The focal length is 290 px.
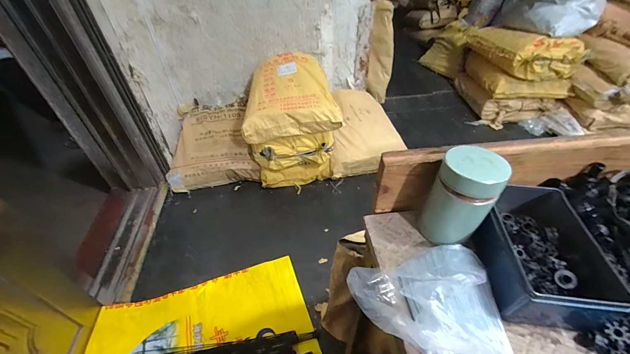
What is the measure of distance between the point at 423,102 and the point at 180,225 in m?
1.85

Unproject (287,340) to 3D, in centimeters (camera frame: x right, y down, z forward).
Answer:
(-9.5, 57.3, 100.1)

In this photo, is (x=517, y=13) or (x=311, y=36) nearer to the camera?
(x=311, y=36)

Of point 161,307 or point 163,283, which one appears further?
point 163,283

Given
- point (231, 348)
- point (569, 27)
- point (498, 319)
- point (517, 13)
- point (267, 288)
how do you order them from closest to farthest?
point (498, 319)
point (231, 348)
point (267, 288)
point (569, 27)
point (517, 13)

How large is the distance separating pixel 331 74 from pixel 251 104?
69.0 centimetres

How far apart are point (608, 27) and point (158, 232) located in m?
2.62

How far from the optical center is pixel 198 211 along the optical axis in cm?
141.0

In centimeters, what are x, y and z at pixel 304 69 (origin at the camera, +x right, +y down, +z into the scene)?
(-5.3, -54.6, 144.9)

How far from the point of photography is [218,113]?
65.04 inches

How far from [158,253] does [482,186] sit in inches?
51.97

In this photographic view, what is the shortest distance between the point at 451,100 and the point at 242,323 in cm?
196.6

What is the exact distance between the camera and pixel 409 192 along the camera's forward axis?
0.40 m

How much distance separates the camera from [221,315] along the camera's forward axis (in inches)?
41.66

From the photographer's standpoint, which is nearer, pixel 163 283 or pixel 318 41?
pixel 163 283

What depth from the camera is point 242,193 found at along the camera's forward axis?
153.6 centimetres

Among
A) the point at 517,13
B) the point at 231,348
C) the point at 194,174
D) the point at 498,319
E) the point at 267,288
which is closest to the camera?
the point at 498,319

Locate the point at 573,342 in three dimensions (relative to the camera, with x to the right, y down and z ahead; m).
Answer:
(0.262, 0.167, 0.288)

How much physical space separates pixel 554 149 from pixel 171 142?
1622 millimetres

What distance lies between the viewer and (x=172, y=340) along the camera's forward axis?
3.260ft

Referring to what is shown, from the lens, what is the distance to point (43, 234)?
0.99m

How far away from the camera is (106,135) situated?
1269 mm

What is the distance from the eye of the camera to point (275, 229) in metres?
1.44
